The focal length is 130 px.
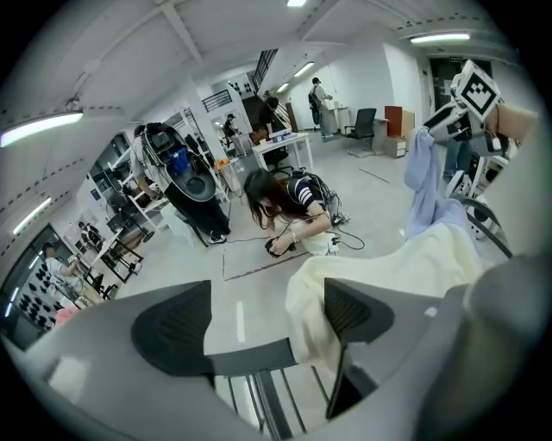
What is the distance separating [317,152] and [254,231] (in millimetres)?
2653

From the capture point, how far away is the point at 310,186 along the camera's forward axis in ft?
2.941

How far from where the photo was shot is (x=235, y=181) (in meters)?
2.841

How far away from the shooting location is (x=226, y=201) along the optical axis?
2515mm

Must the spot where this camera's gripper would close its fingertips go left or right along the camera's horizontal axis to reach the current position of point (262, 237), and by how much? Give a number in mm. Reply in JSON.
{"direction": "left", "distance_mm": 113}

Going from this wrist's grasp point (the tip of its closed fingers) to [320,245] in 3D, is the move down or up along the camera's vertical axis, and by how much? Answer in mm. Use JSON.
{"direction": "down", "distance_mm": 164}

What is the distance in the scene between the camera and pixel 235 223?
73.50 inches

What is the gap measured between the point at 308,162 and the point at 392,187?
188.1cm

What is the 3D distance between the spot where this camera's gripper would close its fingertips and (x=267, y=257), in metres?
1.173

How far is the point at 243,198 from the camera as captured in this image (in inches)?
94.98

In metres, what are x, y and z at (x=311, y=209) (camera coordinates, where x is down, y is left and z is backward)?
(-0.049, -0.240, -0.761)

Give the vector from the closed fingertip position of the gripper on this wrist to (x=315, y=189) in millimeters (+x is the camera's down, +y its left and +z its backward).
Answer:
(-262, -316, -822)

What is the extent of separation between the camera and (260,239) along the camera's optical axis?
146.1 centimetres

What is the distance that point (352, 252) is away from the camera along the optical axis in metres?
0.973

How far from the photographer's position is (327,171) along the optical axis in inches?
87.33

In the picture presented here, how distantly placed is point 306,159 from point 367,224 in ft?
7.831

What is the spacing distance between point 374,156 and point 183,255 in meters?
3.997

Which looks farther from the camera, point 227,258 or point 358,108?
point 358,108

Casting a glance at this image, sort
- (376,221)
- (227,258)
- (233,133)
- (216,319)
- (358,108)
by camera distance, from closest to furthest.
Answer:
1. (216,319)
2. (376,221)
3. (227,258)
4. (358,108)
5. (233,133)

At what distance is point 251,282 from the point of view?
3.524 feet

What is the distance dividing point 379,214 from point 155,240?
4.095 m

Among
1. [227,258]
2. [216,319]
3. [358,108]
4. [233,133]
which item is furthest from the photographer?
[233,133]

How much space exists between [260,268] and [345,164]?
2.399 meters

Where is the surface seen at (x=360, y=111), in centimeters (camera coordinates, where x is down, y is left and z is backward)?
(-194.2, -160.8, -169.8)

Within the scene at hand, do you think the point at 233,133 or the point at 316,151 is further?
the point at 233,133

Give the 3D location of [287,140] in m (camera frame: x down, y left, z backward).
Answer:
(-1.078, -0.222, -1.654)

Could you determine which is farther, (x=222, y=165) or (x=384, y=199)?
(x=222, y=165)
